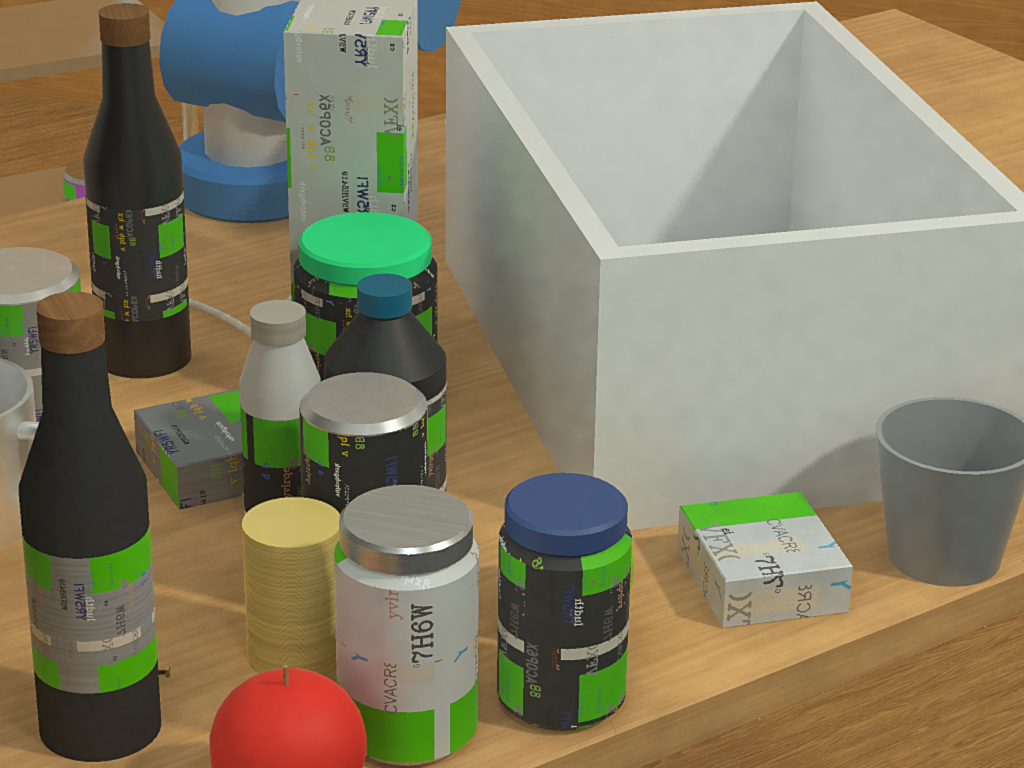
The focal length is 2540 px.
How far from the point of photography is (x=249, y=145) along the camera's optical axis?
180.4cm

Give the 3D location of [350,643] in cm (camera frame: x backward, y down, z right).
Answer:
(-120.6, 12.3, -7.7)

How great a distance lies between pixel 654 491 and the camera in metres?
1.427

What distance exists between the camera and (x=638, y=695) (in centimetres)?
128.8

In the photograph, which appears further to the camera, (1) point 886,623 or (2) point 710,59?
(2) point 710,59

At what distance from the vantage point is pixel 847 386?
1.426 metres

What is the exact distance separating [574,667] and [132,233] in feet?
1.534

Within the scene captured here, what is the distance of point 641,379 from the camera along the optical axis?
1391mm

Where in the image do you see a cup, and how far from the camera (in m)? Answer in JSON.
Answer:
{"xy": [950, 505], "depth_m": 1.351}

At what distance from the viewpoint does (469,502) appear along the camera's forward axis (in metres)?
1.460

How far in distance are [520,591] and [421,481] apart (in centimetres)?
11.7

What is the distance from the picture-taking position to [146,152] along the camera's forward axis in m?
1.530

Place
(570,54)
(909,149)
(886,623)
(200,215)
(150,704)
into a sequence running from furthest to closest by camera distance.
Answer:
(200,215)
(570,54)
(909,149)
(886,623)
(150,704)

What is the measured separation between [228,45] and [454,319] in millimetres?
266

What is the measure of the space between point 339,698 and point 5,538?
314mm

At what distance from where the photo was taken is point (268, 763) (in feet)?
3.778

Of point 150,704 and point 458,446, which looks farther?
point 458,446

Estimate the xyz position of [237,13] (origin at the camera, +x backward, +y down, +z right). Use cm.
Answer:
(-177.1, -25.9, -19.2)
